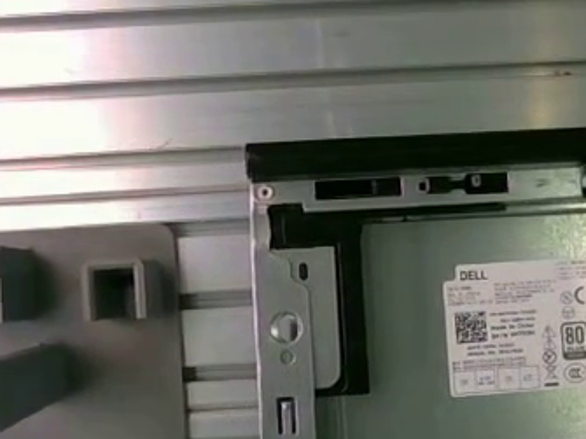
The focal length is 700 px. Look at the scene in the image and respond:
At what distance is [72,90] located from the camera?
38.8 cm

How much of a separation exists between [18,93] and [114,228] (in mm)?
93

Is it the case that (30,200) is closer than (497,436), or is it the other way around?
(497,436)

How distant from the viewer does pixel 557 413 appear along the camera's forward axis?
0.22 m

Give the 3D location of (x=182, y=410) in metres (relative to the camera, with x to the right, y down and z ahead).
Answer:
(-0.059, 0.103, 0.368)

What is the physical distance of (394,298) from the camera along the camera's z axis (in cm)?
22.3

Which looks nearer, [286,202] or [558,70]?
[286,202]

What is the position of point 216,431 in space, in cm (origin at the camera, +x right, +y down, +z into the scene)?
(-4.2, 11.6, 37.2)

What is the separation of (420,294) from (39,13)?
28.5cm

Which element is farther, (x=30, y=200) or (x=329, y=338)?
(x=30, y=200)

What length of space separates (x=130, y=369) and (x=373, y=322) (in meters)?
0.19

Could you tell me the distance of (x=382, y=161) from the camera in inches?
8.47

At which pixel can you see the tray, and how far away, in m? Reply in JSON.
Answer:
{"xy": [139, 410], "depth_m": 0.367}

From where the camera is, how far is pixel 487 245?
0.23 m

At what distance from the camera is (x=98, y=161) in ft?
1.26

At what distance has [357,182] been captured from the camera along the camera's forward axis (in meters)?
0.22

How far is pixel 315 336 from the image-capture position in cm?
21.0

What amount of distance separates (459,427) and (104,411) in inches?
8.52
